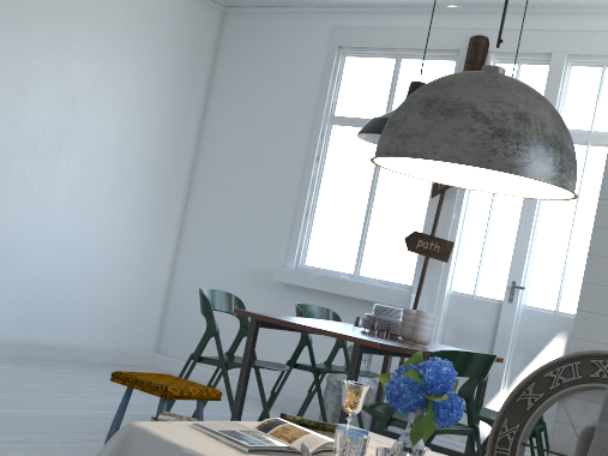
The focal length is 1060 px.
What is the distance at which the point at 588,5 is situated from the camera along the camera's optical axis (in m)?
8.30

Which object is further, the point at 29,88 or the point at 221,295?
the point at 29,88

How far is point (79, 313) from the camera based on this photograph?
385 inches

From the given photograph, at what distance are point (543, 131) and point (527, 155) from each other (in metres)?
0.10

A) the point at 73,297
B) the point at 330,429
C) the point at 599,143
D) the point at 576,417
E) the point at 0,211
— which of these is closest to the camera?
the point at 330,429

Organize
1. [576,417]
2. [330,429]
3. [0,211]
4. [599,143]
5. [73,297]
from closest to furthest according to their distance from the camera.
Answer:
[330,429] < [576,417] < [599,143] < [0,211] < [73,297]

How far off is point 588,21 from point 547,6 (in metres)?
0.36

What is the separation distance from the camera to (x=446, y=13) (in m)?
9.15

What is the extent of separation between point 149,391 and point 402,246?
436 cm

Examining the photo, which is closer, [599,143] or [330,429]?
[330,429]

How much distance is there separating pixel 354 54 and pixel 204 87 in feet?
5.70

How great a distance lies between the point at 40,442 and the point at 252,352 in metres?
1.33

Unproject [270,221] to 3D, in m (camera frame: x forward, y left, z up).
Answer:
(9.98, 0.32, 0.06)

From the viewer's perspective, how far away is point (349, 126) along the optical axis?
9.67 m

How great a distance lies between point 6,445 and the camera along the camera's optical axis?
566 cm

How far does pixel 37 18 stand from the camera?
9.00 metres

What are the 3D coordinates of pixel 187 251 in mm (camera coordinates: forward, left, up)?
(10559, 1158, -234)

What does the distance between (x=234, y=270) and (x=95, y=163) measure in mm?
1652

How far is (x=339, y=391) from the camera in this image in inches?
331

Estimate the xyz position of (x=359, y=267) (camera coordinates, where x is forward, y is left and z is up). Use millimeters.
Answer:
(9372, -486, -345)

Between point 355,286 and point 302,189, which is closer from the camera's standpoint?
point 355,286

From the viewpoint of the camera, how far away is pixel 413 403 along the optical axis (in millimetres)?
2958

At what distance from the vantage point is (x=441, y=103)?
2.89 meters
